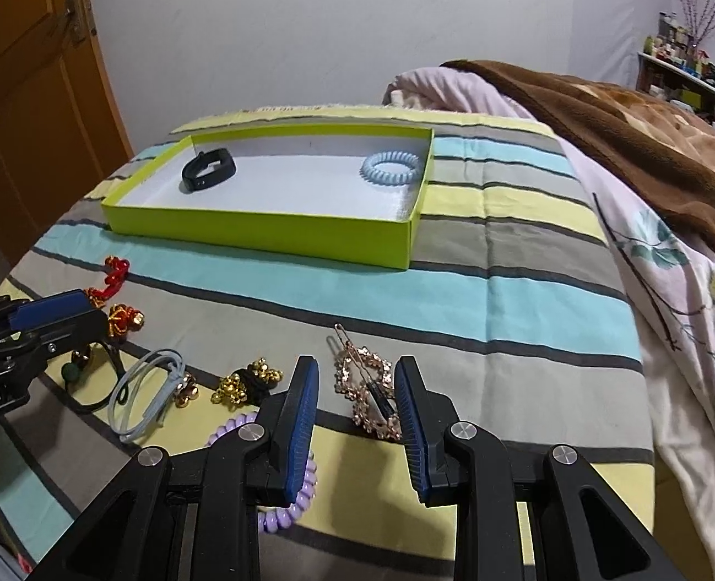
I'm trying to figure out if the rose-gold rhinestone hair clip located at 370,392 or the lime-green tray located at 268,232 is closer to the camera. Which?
the rose-gold rhinestone hair clip
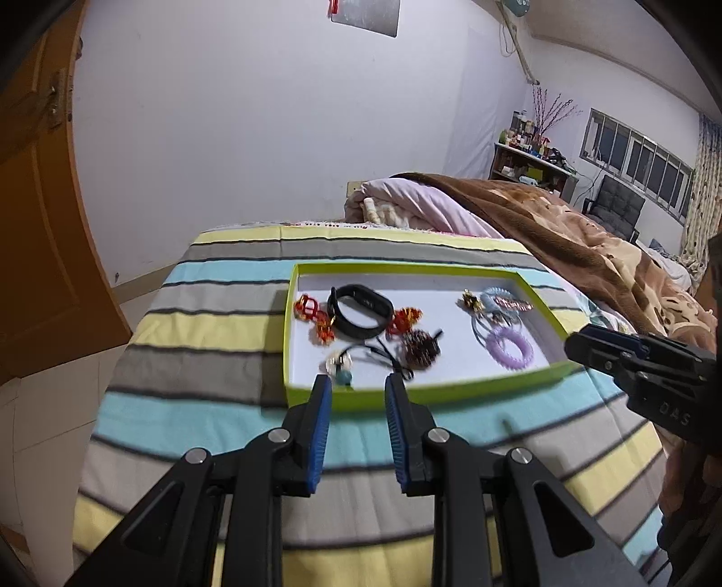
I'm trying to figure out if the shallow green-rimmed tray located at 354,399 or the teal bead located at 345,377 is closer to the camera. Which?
the shallow green-rimmed tray
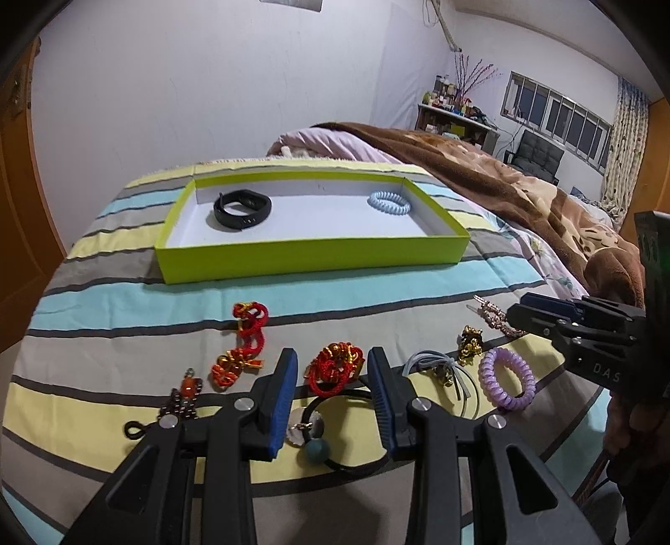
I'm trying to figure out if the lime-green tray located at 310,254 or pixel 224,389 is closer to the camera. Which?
pixel 224,389
